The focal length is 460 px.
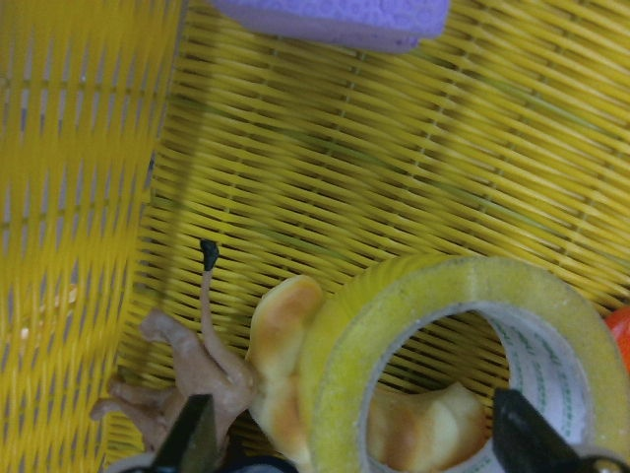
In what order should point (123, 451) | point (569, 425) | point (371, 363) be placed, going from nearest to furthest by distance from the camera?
point (371, 363) → point (569, 425) → point (123, 451)

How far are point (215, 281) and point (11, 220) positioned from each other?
85 millimetres

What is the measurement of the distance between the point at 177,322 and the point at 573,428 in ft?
0.492

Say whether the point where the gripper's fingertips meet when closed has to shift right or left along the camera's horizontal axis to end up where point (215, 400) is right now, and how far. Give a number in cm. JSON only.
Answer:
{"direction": "left", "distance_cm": 5.1}

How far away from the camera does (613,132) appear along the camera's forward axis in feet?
0.586

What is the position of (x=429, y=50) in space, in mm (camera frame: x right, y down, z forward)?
(43, -71, 174)

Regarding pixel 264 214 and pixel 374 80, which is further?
pixel 264 214

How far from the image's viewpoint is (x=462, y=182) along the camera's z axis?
19.0cm

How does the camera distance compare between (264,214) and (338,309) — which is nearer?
(338,309)

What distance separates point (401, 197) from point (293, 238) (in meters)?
0.050

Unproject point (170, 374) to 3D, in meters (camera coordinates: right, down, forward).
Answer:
(-0.072, 0.068, 0.226)

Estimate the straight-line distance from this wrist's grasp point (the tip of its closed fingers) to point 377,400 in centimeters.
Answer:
5.3

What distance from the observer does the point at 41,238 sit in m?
0.165

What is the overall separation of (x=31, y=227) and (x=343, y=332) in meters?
0.114

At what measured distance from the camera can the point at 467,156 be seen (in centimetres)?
18.6

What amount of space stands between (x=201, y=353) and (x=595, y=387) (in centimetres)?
14.1

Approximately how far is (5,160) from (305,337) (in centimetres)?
12.5

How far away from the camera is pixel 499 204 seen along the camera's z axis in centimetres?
19.1

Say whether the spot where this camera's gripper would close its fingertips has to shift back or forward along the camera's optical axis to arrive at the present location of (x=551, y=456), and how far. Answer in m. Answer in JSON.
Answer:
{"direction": "back", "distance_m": 0.055}

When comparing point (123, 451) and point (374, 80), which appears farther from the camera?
point (123, 451)

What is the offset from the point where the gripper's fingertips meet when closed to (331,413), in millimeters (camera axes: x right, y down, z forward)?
(-7, -2, -16)

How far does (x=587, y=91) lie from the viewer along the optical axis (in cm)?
17.5

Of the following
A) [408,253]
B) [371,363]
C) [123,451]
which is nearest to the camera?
[371,363]

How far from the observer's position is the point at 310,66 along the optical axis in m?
0.180

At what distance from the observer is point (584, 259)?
0.642ft

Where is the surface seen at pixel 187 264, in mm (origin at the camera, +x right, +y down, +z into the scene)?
(-59, 13, 210)

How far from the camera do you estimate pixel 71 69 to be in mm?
149
